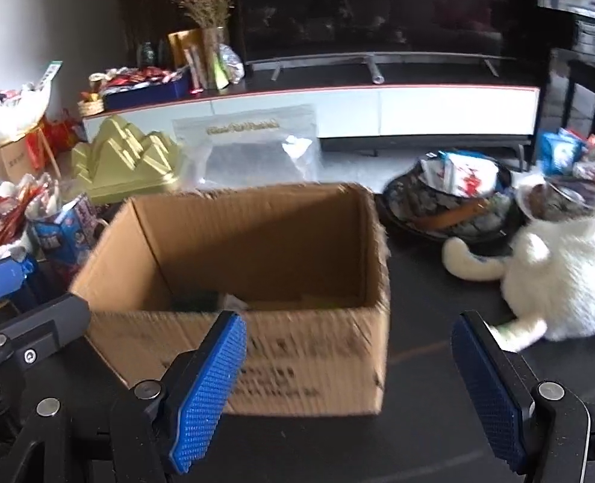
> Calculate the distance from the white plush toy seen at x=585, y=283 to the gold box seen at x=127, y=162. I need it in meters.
0.578 m
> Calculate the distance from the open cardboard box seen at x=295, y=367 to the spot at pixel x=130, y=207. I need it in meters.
0.225 m
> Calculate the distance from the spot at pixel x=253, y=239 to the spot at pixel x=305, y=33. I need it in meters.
1.370 m
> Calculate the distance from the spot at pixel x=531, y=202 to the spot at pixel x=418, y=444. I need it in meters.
0.414 m
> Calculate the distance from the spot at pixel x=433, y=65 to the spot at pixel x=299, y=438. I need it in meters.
1.596 m
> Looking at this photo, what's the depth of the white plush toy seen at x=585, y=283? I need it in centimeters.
27.3 cm
